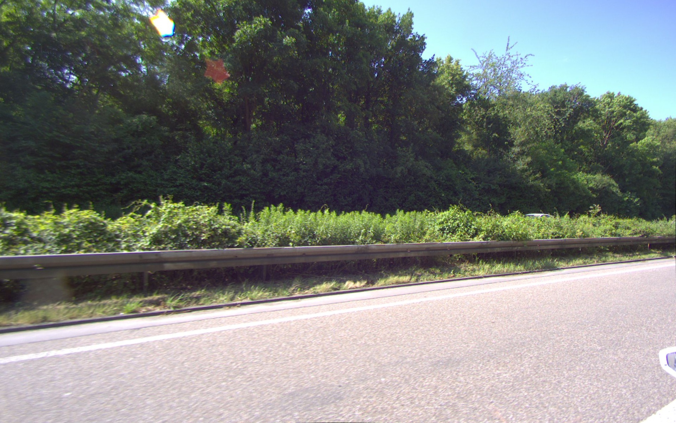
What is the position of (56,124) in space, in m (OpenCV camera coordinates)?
(-15.74, -4.74, 19.19)

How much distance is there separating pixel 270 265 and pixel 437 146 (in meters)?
35.5

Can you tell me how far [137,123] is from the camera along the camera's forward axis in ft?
68.6

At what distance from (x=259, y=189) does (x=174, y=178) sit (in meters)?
5.48

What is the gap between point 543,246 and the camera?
1155 centimetres

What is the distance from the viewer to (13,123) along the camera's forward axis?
2023 centimetres

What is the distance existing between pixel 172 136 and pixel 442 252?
21.8 m

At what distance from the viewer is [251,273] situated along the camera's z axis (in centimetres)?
711

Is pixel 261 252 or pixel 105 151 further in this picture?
pixel 105 151

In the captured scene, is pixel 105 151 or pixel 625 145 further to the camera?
pixel 625 145

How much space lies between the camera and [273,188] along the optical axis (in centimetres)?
2418

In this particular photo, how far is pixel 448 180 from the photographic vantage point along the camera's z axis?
32705 millimetres

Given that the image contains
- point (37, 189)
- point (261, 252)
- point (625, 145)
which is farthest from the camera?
point (625, 145)

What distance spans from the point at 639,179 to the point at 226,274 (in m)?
66.7

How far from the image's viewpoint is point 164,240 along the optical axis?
600 cm

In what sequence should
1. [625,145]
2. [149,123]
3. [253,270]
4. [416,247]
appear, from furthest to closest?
[625,145], [149,123], [416,247], [253,270]

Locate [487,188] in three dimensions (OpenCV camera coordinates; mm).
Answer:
(15329, -2603, 36137)

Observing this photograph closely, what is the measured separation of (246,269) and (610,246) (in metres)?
14.8

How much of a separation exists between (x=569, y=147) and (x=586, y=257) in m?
52.1

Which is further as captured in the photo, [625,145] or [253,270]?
[625,145]

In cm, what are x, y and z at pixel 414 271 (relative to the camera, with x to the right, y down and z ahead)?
(169, 127, 792)

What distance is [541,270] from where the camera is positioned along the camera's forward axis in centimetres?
949

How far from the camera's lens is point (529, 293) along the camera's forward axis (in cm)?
662
